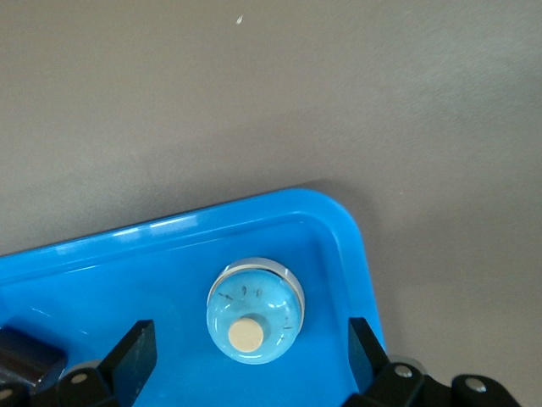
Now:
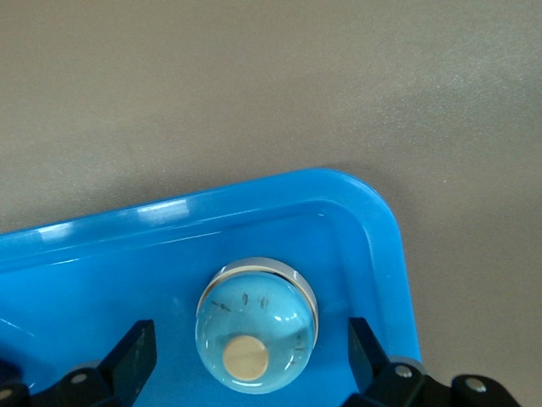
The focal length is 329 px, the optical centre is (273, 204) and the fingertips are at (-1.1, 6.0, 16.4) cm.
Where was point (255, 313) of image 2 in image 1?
[252, 301]
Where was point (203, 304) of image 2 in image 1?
[212, 296]
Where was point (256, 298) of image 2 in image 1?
[252, 289]
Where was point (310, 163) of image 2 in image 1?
[293, 181]
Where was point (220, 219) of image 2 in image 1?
[222, 229]
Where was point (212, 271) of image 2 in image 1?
[218, 269]
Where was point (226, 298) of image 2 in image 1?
[229, 290]
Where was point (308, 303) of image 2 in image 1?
[295, 292]
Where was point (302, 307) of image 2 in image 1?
[290, 296]
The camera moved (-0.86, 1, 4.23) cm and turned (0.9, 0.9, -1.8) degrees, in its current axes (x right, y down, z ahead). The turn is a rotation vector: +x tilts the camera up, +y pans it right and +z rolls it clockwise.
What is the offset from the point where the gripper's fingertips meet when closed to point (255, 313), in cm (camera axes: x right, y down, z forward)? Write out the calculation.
Match in image 1: (252, 301)
Lens distortion: small
Corrected for the turn = (252, 301) rotated by (-0.9, -0.9, 1.8) degrees = (244, 306)
Disparity in x = 244 - 255 = -11 px
Pixels from centre = 244 - 273 = -29 px
Depth = (focal length * move right - pixels from centre * move ahead) / disparity = (329 * (-0.86) - (-29) * 4.23) / (-11) = (-282.94 - (-122.67)) / (-11) = -160.27 / (-11) = 14.6 cm
Right of the camera = (x - centre x) * depth / focal length = (255 - 273) * 14.6 / 329 = -0.8 cm
Down from the camera = (y - centre y) * depth / focal length = (313 - 204) * 14.6 / 329 = 4.8 cm
From the fingertips = (right, down, depth) - fingertips = (-0.8, 4.8, 14.6) - (-1.1, 6.0, 16.4) = (0.3, -1.2, -1.8) cm
Between the fingers? maybe
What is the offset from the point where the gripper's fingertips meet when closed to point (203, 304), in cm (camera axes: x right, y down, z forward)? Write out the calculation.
Match in image 1: (212, 296)
Lens distortion: small
Corrected for the turn = (212, 296) rotated by (-0.9, -0.9, 1.8) degrees = (203, 300)
Disparity in y = 300 - 304 = -4 px, too small to triangulate
Depth by eye: about 15.7 cm
Right of the camera = (x - centre x) * depth / focal length = (203 - 273) * 15.7 / 329 = -3.3 cm
Down from the camera = (y - centre y) * depth / focal length = (304 - 204) * 15.7 / 329 = 4.8 cm
From the fingertips = (right, down, depth) - fingertips = (-3.3, 4.8, 15.7) - (-1.1, 6.0, 16.4) = (-2.2, -1.2, -0.7) cm
Between the fingers? maybe
